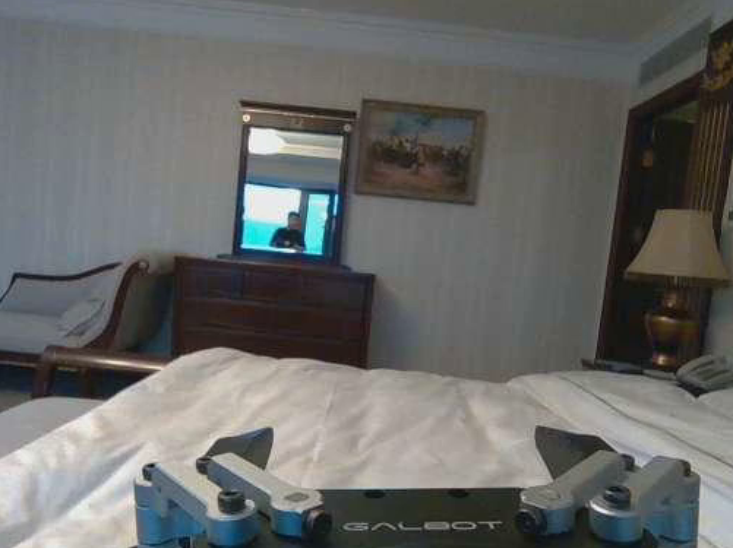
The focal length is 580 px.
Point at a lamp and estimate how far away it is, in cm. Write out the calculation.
Pixel: (679, 256)
Edges: (647, 332), (710, 213)
Size in the image = √((710 − 647)² + (332 − 213)²) = 135 px
Real size ≈ 56.4 cm
Depth = focal length × real size / size in the image = 580 × 56.4 / 135 = 242.3 cm
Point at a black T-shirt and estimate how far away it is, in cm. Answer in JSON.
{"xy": [286, 237], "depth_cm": 365.0}
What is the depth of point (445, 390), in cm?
161.8
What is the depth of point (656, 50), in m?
3.36
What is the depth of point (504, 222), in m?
3.70
